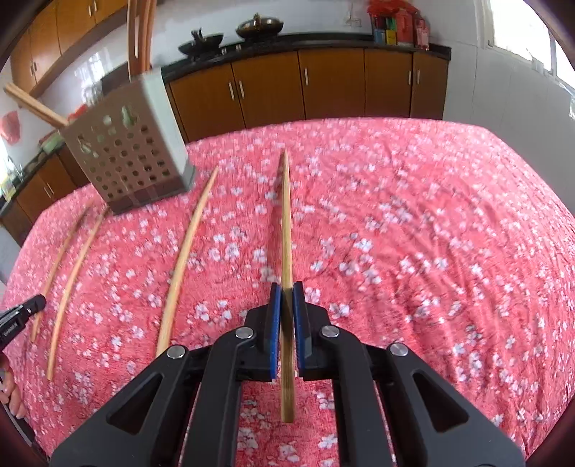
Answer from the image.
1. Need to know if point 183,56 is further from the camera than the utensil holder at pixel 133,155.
Yes.
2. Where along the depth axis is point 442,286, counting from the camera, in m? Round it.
Around 0.13 m.
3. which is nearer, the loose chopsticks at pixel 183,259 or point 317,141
The loose chopsticks at pixel 183,259.
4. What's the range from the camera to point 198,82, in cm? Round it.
Around 99 cm.
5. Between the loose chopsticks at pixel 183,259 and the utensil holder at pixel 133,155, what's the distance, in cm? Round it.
Around 14 cm.
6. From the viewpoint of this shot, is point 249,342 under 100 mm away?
Yes.
